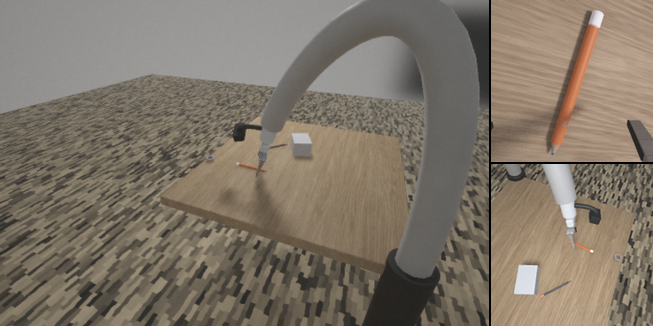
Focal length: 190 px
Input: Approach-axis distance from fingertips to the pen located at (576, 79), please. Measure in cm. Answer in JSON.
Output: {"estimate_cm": 2.4}
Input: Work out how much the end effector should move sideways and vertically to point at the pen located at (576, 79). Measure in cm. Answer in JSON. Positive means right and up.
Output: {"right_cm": 1.0, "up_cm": 2.0}
